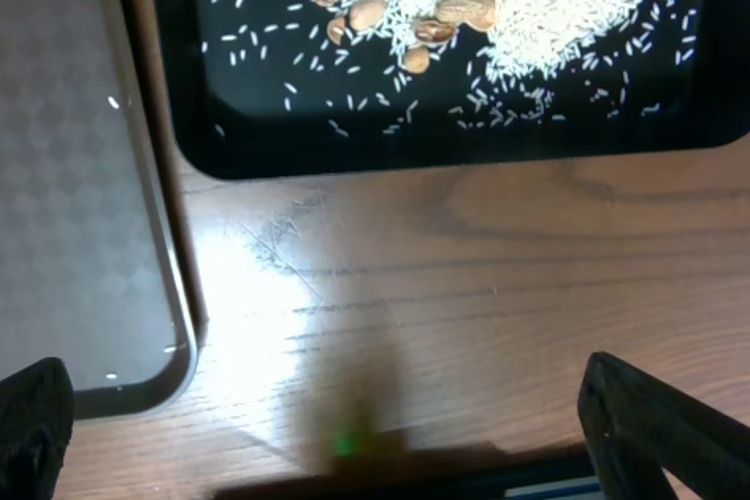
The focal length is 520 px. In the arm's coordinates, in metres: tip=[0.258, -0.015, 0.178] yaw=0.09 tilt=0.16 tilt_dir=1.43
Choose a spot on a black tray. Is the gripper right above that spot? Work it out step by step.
Black tray: pixel (712, 94)
Where the gripper would land: (304, 181)
Error right in the picture ~ 0.208 m
Error up in the picture ~ 0.048 m
Picture right, in the arm's axes = (cos(yaw), sin(yaw)) = (cos(0.09), sin(0.09)) = (0.996, 0.090)
Picture up, in the arm's axes = (-sin(yaw), cos(yaw)) = (-0.090, 0.996)
Move = error right * picture right + error up * picture up = 0.208 * (0.996, 0.090) + 0.048 * (-0.090, 0.996) = (0.203, 0.067) m
Target = tip + move = (0.258, -0.015) + (0.203, 0.067) = (0.461, 0.052) m
Length of the move = sqrt(0.203**2 + 0.067**2) = 0.214 m
Lined up (within 0.02 m)? 0.214 >= 0.02, so no
